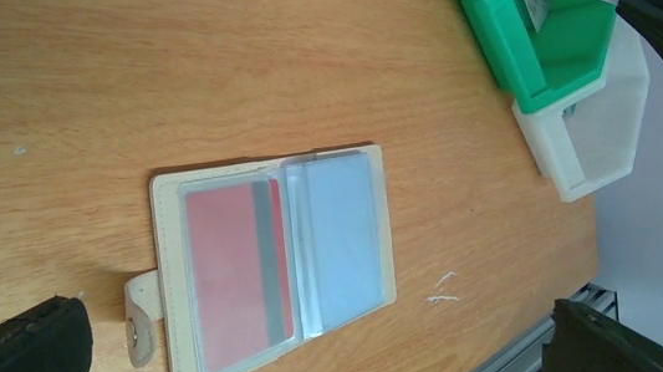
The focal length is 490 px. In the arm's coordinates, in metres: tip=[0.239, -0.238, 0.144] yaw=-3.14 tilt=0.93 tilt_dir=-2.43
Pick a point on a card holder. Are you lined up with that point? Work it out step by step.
Card holder: at (274, 248)
Going straight down, the gripper lands at: (72, 261)
Error right in the picture: about 0.097 m
Error up in the picture: about 0.000 m
Picture right, in the arm's axes = (cos(yaw), sin(yaw)) = (cos(-3.14), sin(-3.14)) = (-1.000, -0.002)
Picture up, in the arm's axes = (-sin(yaw), cos(yaw)) = (0.002, -1.000)
Move = error right * picture right + error up * picture up = 0.097 * (-1.000, -0.002) + 0.000 * (0.002, -1.000) = (-0.097, 0.000) m
New position = tip + move = (0.239, -0.238) + (-0.097, 0.000) = (0.142, -0.238) m
Distance to move = sqrt((-0.097)^2 + 0.000^2) = 0.097 m
Lined up (within 0.02 m)? 0.097 >= 0.02, so no
